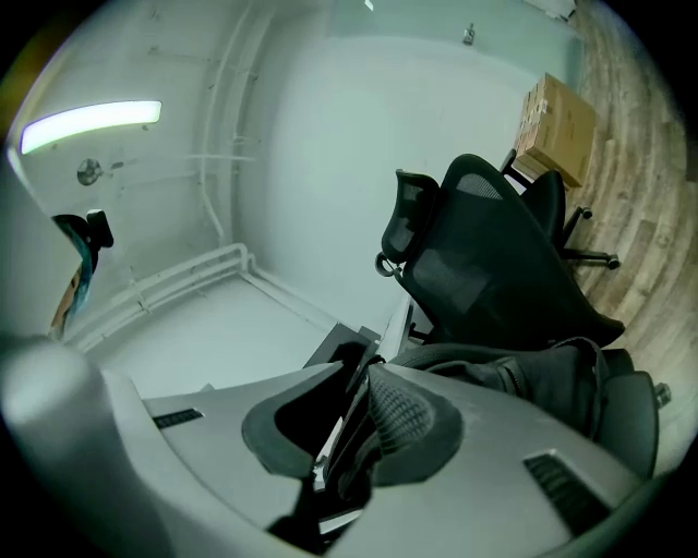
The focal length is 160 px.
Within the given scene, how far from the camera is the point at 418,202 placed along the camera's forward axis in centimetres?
45.4

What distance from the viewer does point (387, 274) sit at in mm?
1056

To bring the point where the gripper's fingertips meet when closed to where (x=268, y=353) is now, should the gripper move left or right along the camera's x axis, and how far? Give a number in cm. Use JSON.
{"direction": "left", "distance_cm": 78.2}

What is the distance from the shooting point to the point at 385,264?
1.202 m

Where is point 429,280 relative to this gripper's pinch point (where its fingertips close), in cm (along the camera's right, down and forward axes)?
(28.8, -5.3, 45.0)

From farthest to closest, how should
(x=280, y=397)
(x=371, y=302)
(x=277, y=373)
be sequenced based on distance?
(x=371, y=302), (x=277, y=373), (x=280, y=397)

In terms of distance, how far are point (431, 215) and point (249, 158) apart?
7.746 ft

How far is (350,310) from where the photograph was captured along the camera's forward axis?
1.973 m

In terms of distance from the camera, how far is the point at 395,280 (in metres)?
1.674

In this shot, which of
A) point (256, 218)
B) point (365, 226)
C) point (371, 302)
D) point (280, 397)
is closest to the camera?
point (280, 397)

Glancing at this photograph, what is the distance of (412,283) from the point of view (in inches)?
25.30

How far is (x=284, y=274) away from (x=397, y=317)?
5.348ft

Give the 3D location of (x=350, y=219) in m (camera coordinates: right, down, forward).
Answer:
(0.000, -0.630, 1.638)

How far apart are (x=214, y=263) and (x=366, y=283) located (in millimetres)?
2141

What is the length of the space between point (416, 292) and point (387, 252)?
201 mm

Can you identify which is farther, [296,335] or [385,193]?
[296,335]

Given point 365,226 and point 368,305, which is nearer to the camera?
point 365,226

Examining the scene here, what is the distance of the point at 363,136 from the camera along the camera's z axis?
127.1 cm

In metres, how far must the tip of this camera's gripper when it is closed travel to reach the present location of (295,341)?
1.726

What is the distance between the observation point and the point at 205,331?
133.6cm

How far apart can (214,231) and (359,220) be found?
227.0cm

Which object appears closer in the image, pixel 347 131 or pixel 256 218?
pixel 347 131

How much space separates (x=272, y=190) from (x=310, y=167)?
650mm

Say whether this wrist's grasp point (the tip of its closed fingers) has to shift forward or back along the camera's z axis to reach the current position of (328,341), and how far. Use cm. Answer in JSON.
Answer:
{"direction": "forward", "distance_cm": 129.3}

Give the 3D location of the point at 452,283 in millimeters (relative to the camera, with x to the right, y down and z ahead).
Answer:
(314, 11, 463)

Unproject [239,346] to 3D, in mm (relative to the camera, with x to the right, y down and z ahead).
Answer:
(-1088, 642, 1369)

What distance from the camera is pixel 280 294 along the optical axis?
6.779 feet
